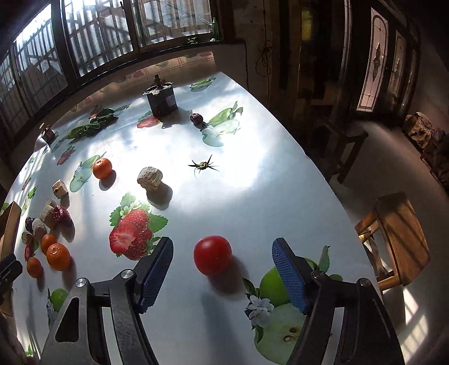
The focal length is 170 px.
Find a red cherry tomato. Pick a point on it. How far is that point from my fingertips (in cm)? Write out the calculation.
Where the fingertips would meet: pixel (223, 241), depth ≈ 12.9 cm
Red cherry tomato: pixel (212, 252), depth ≈ 11.8 cm
Ahead = object depth − fingertip depth = 11.8 − 12.9 = -1.1 cm
Right of the fingertips ≈ -0.8 cm
Down from the fingertips ≈ 0.6 cm
Straight-line distance = √(ahead² + right² + down²) = √((-1.1)² + (-0.8)² + 0.6²) = 1.5 cm
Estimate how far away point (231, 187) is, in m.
0.183
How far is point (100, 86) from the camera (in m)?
0.844
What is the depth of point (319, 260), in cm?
11.1
